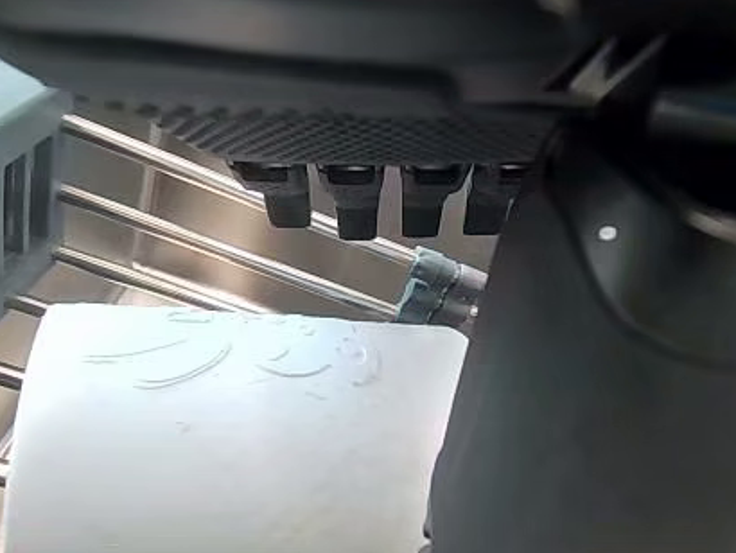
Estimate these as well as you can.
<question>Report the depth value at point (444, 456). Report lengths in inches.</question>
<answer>2.8 inches</answer>
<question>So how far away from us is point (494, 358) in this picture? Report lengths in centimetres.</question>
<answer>6.0 centimetres</answer>
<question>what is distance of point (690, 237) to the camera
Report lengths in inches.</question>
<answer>1.7 inches</answer>
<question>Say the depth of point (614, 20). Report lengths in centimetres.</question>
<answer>4.5 centimetres</answer>
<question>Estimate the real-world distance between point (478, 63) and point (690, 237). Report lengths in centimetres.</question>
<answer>2.3 centimetres</answer>
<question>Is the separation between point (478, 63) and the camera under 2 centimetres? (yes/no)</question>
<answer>No</answer>
